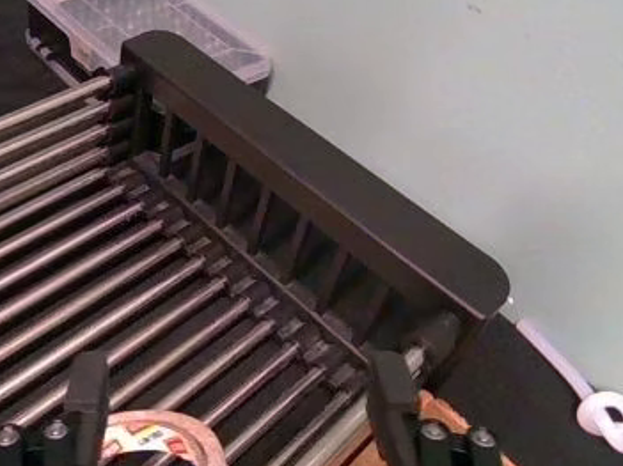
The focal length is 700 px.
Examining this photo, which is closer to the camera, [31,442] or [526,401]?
[31,442]

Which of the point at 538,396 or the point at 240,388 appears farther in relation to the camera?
the point at 538,396

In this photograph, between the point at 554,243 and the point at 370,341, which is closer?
the point at 370,341

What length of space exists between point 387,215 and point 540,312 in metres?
0.128

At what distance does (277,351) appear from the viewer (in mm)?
340

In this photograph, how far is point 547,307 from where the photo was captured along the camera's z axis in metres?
0.375

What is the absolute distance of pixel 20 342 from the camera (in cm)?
29.9

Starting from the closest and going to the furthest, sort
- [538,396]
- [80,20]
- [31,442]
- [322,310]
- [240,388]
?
1. [31,442]
2. [240,388]
3. [322,310]
4. [538,396]
5. [80,20]

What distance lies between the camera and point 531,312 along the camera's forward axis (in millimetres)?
384

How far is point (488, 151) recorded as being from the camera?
35.8cm

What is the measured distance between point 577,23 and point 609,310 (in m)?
0.137

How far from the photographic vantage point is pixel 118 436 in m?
0.271

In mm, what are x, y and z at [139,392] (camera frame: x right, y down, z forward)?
(-74, 69, 301)

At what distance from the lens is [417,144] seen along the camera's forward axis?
387 mm

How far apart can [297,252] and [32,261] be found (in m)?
0.128

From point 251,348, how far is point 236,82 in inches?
5.03

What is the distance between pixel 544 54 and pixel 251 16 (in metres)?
0.190

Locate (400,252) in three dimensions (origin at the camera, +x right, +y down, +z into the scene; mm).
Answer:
(34, 7, 284)

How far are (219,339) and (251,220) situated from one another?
6.4 centimetres

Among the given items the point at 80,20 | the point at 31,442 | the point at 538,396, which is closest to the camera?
the point at 31,442

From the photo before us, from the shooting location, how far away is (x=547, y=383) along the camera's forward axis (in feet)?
1.215

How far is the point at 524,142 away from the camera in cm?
34.3

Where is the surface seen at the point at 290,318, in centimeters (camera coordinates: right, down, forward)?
(-1.1, 4.1, 34.4)
